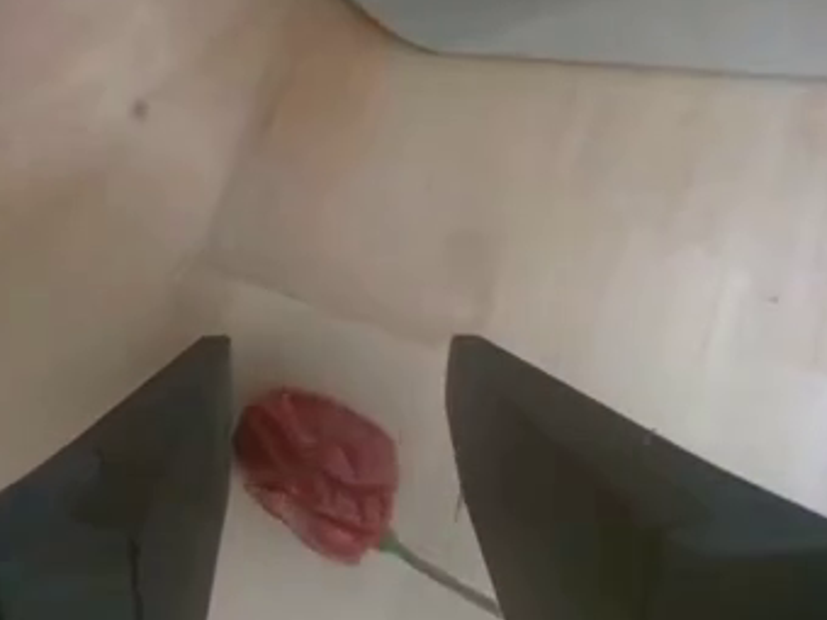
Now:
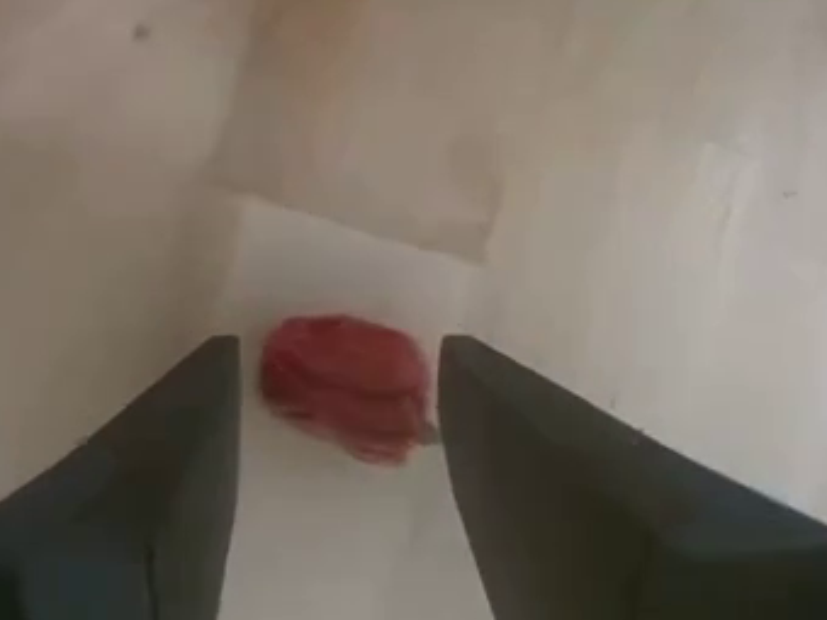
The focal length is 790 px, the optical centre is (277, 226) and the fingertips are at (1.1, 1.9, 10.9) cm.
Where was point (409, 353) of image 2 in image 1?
[386, 450]
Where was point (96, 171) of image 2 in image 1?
[84, 242]
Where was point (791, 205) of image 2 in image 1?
[775, 311]
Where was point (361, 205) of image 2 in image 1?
[354, 294]
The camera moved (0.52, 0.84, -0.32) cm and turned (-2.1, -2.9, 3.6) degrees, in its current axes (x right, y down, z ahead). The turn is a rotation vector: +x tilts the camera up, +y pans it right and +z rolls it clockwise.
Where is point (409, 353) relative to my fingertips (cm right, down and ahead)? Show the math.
Match in image 1: (386, 450)
Lens distortion: small
With the camera's turn undone = (386, 450) rotated by (2.1, 2.9, -3.6) degrees = (439, 412)
Parallax in y = 412 − 353 = 59 px
Pixels from centre = 412 − 226 = 186 px
Depth = (focal length × move down − pixels from centre × move ahead) / parallax = (790 × 0.84 − 186 × (-0.32)) / 59 = (663.6 − (-59.52)) / 59 = 723.12 / 59 = 12.3 cm
Right of the camera = (x − centre x) × depth / focal length = (409 − 277) × 12.3 / 790 = 2.1 cm
Down from the camera = (y − centre y) × depth / focal length = (353 − 226) × 12.3 / 790 = 2.0 cm
Offset = (right, down, depth) − fingertips = (2.1, 2.0, 12.3) − (1.1, 1.9, 10.9) = (1.0, 0.1, 1.4) cm
Would the fingertips close on that exact spot? maybe
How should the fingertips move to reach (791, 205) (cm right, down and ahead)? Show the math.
Match in image 1: (775, 311)
Lens distortion: small
With the camera's turn undone = (775, 311) rotated by (2.1, 2.9, -3.6) degrees = (835, 251)
Parallax in y = 251 − 205 = 46 px
Pixels from centre = 251 − 226 = 25 px
Depth = (focal length × move down − pixels from centre × move ahead) / parallax = (790 × 0.84 − 25 × (-0.32)) / 46 = (663.6 − (-8)) / 46 = 671.6 / 46 = 14.6 cm
Right of the camera = (x − centre x) × depth / focal length = (791 − 277) × 14.6 / 790 = 9.5 cm
Down from the camera = (y − centre y) × depth / focal length = (205 − 226) × 14.6 / 790 = -0.4 cm
Offset = (right, down, depth) − fingertips = (9.5, -0.4, 14.6) − (1.1, 1.9, 10.9) = (8.4, -2.3, 3.7) cm
Would the fingertips close on that exact spot? no
